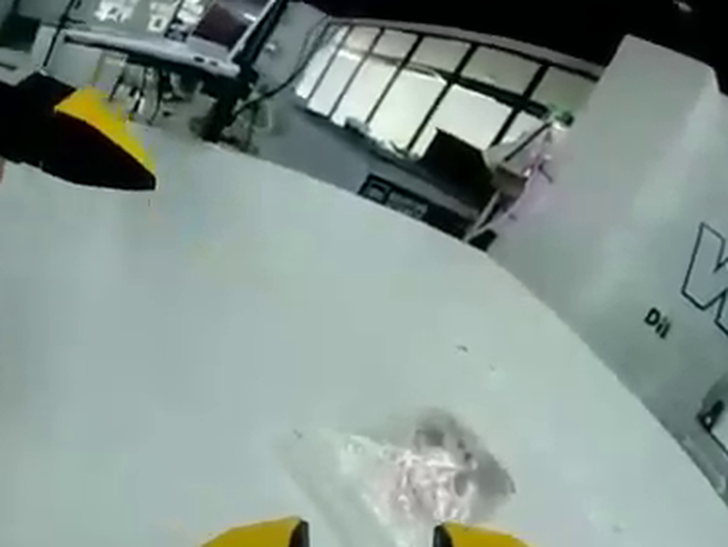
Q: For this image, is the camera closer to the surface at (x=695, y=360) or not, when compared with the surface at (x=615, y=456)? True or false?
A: false
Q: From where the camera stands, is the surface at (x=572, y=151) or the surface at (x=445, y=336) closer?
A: Looks like the surface at (x=445, y=336).
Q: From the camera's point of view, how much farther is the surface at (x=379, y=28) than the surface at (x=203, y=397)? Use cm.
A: The surface at (x=379, y=28) is 482.9cm farther back.
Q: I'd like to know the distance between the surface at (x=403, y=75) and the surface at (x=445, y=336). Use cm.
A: Somewhere around 514.4cm.
